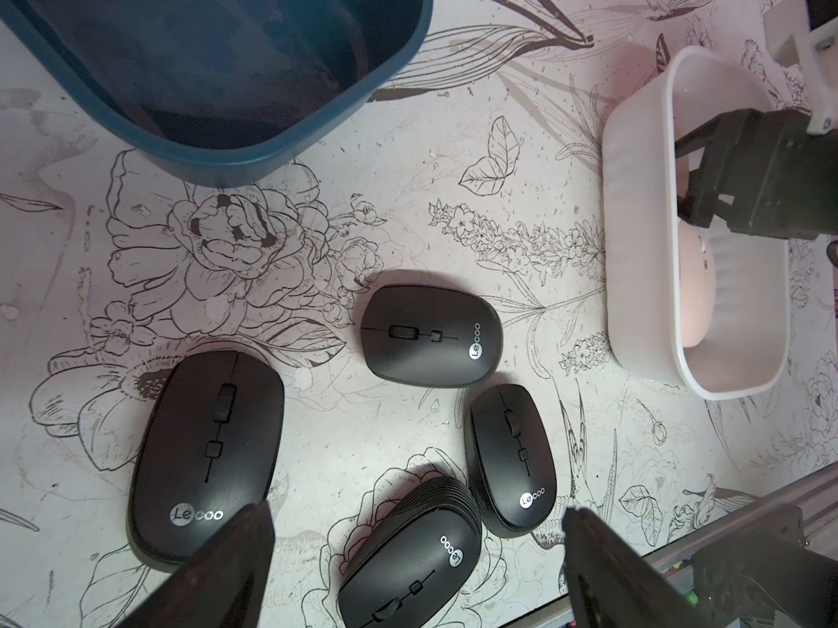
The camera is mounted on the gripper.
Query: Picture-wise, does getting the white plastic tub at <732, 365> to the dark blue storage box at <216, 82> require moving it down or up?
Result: up
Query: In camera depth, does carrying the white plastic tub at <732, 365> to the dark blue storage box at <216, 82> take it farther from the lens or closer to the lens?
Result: closer
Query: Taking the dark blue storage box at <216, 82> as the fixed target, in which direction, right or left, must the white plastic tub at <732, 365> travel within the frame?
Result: left
